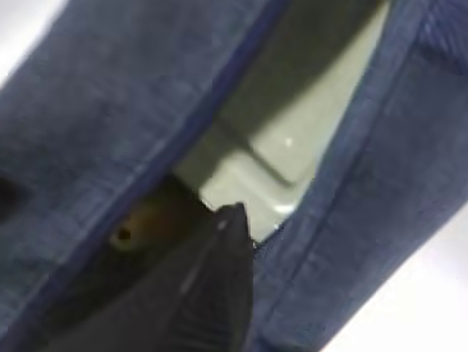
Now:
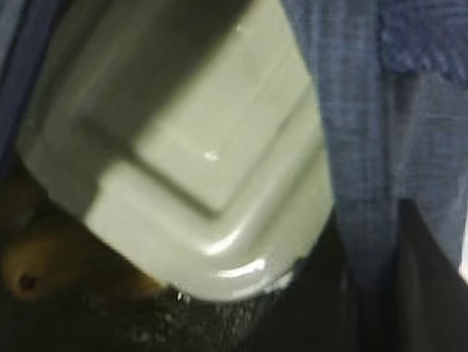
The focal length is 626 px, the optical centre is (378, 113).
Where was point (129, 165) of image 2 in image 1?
[246, 155]
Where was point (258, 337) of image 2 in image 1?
on the gripper
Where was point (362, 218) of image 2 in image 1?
moved
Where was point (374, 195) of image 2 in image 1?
moved
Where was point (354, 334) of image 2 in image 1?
on the gripper
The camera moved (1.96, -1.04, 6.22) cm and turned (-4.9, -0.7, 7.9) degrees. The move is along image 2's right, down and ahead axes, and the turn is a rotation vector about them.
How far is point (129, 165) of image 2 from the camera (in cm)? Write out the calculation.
Same point in image 1: (246, 155)
Lens distortion: small
Corrected for the turn = (246, 155) rotated by (4.9, 0.7, -7.9) degrees = (258, 119)
Shift in x = 258 - 129 = 129 px
Pixels from centre = 258 - 378 = -120 px
Depth = (focal length × move right - pixels from centre × move ahead) / shift = (626 × 1.96 - (-120) × 6.22) / 129 = (1226.96 - (-746.4)) / 129 = 1973.36 / 129 = 15.3 cm
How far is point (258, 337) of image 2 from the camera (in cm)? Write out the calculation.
Same point in image 1: it moves with the camera, so can't triangulate
Depth ≈ 7.5 cm
